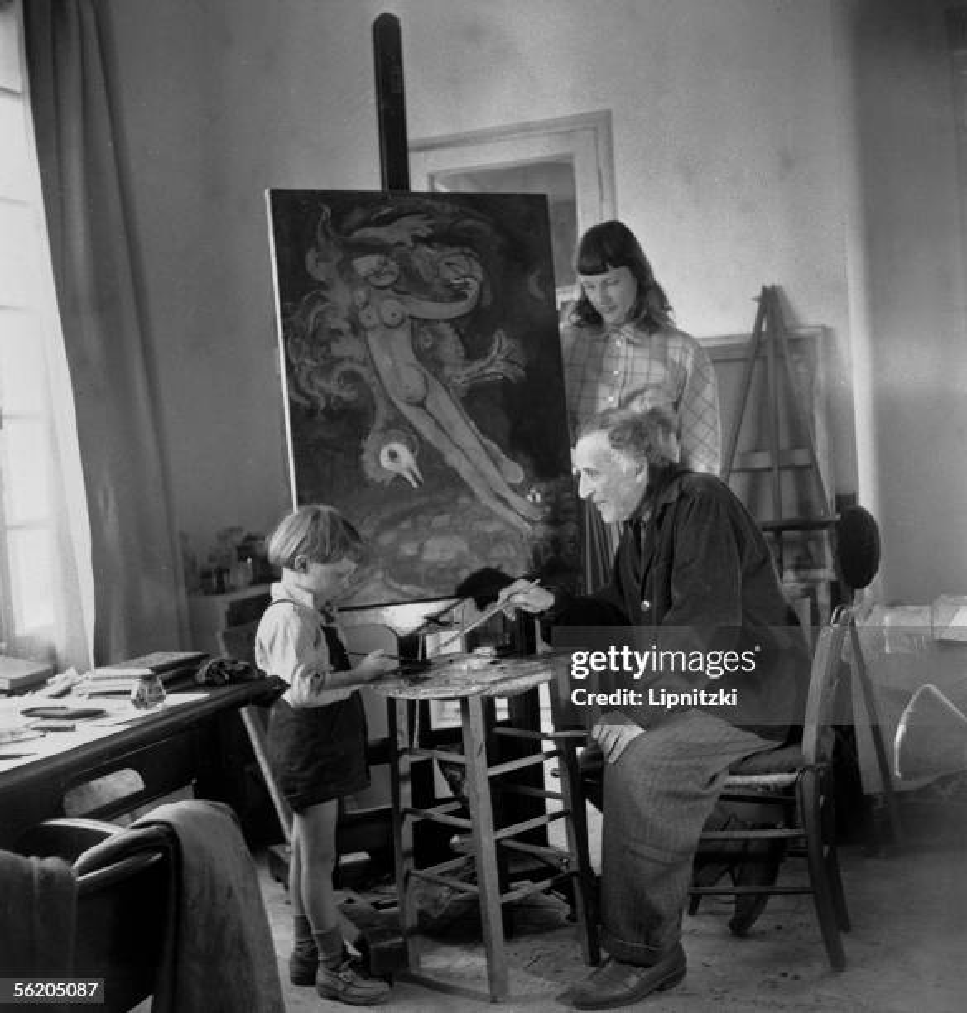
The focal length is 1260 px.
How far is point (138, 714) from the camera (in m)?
1.866
